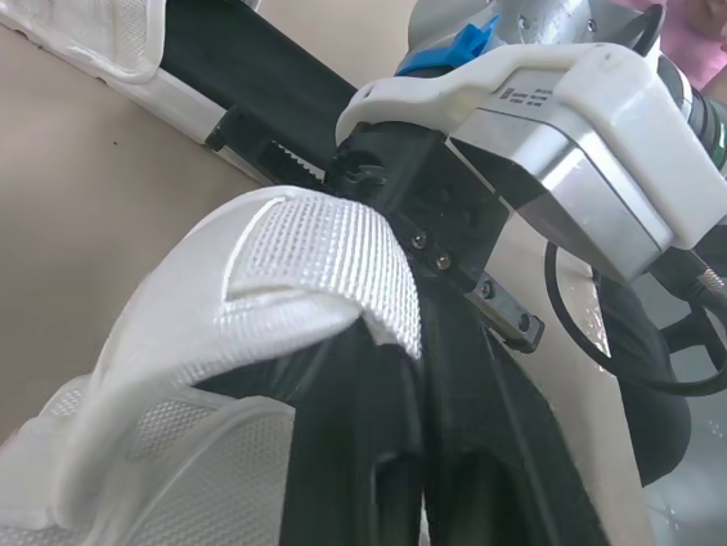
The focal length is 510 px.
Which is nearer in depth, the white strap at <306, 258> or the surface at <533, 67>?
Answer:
the white strap at <306, 258>
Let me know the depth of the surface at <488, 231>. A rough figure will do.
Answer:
15 cm
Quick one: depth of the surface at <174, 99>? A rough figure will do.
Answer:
21 cm
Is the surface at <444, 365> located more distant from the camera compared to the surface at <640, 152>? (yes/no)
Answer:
no
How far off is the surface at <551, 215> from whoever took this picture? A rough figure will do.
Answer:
11 cm
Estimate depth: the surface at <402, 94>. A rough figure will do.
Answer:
14 cm
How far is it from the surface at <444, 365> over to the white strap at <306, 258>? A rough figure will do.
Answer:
2 cm
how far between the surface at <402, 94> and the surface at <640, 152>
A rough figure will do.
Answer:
7 cm
